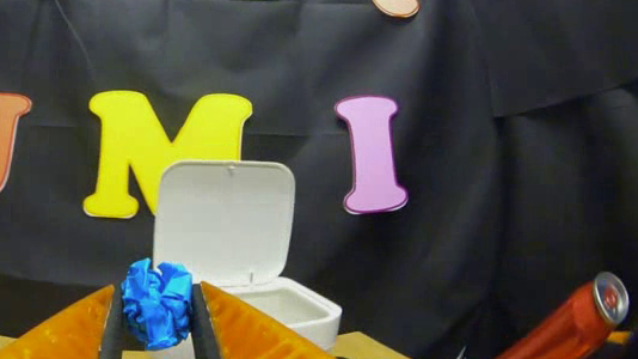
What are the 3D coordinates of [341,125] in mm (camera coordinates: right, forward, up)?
(55, 887, 139)

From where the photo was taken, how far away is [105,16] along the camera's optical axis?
661mm

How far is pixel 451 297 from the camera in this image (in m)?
0.91

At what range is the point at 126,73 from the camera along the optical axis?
2.243ft

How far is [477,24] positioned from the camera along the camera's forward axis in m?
0.94

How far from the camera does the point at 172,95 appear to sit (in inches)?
28.44

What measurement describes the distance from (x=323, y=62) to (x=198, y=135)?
363 millimetres

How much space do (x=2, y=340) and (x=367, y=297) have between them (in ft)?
2.64

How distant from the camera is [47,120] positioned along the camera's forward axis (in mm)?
598

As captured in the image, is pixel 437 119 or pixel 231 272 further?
pixel 437 119

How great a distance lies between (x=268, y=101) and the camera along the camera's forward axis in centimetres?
82.4

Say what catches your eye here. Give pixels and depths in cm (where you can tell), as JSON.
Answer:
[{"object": "blue crumpled paper", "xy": [155, 297], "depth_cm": 13.4}, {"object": "red pop can", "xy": [548, 342]}, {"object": "white bin", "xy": [298, 311]}]

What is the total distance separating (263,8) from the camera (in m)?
0.83

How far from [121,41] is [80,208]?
0.42m

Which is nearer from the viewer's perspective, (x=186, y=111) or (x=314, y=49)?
(x=186, y=111)

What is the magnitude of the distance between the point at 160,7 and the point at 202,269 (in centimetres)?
66.1

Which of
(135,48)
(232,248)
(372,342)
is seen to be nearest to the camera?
(232,248)

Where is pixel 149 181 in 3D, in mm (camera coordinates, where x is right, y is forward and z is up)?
(-329, 698, -8)
